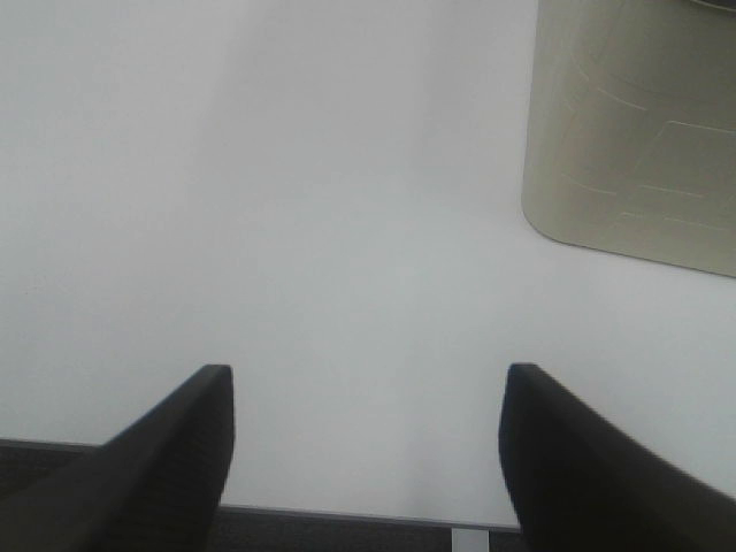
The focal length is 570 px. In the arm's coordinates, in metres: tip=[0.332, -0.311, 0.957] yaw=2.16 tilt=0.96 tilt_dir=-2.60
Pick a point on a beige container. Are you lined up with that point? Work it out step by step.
Beige container: pixel (629, 173)
Going straight down, the gripper lands at: (330, 547)
Error right in the image: about 0.154 m
Error up in the image: about 0.170 m
Image right, in the arm's axes = (cos(yaw), sin(yaw)) = (cos(2.16), sin(2.16)) = (-0.556, 0.831)
Image up, in the arm's axes = (-sin(yaw), cos(yaw)) = (-0.831, -0.556)
Move = error right * image right + error up * image up = 0.154 * (-0.556, 0.831) + 0.170 * (-0.831, -0.556) = (-0.227, 0.033) m
New position = tip + move = (0.332, -0.311) + (-0.227, 0.033) = (0.105, -0.278) m
Distance to move = sqrt((-0.227)^2 + 0.033^2) = 0.229 m
Lined up (within 0.02 m)? 0.229 >= 0.02, so no
